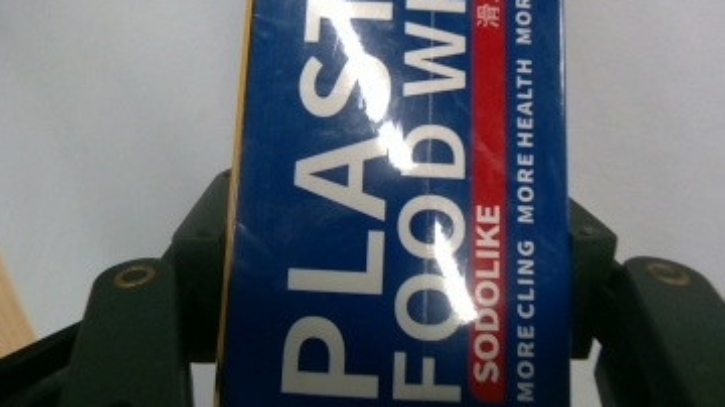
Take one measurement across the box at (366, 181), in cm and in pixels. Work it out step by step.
Physical span ≈ 5.8 cm
Endpoints: (232, 181), (564, 181)
Span in the image = 564 − 232 = 332 px
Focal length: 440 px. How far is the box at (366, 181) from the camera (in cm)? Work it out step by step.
Distance from the camera = focal length × physical span / span in the image = 440 × 5.8 / 332 = 7.7 cm
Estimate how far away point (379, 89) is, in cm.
7.9
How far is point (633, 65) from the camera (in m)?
0.164
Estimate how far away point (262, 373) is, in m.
0.072
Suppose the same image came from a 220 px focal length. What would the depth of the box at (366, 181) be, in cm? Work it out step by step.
Distance from the camera = focal length × physical span / span in the image = 220 × 5.8 / 332 = 3.8 cm
